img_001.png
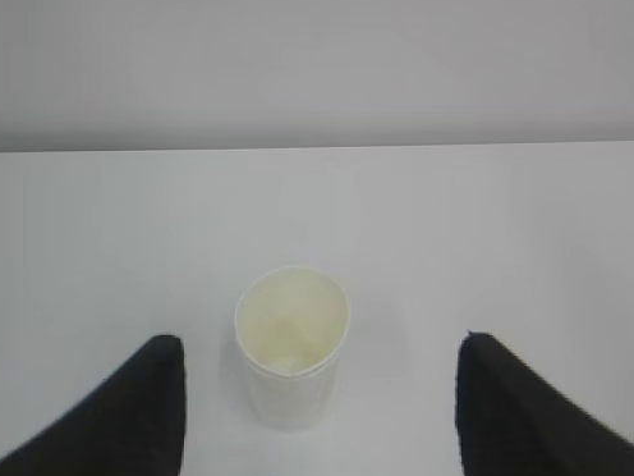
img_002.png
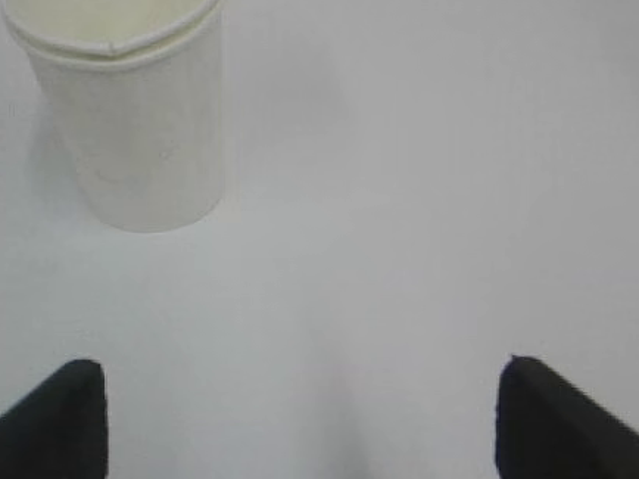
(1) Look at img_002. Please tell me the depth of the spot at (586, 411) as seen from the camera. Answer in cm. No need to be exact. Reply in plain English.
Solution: The camera depth at the spot at (586, 411) is 10cm.
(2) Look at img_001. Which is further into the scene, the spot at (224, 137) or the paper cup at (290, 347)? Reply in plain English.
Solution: Of the spot at (224, 137) and the paper cup at (290, 347), the one sitting further away is the spot at (224, 137).
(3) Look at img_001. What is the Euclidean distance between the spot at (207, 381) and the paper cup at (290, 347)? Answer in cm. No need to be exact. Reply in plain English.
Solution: From the spot at (207, 381) to the paper cup at (290, 347) it is 6cm.
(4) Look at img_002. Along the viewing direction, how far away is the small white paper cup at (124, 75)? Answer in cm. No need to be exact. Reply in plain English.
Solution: From the lens, the small white paper cup at (124, 75) is about 20cm away.
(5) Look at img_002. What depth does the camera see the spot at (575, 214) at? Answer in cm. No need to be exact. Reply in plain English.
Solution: The spot at (575, 214) is at a depth of 27cm.
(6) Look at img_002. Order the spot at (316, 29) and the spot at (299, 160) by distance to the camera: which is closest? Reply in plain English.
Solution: Weighing the spot at (316, 29) against the spot at (299, 160) for camera distance, the nearer is the spot at (299, 160).
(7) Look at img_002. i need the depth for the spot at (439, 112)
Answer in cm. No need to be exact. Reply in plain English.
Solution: Relative to the camera, the spot at (439, 112) sits at a depth of 31cm.
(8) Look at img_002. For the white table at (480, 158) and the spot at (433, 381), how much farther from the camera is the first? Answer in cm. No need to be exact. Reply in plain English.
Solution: The distance from the camera to the white table at (480, 158) exceeds that to the spot at (433, 381) by 7cm.
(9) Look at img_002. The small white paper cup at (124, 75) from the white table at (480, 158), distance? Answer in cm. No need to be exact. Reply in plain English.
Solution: The actual distance between the small white paper cup at (124, 75) and the white table at (480, 158) is close to 15cm.
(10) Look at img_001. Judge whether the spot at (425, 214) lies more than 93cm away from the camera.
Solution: No.
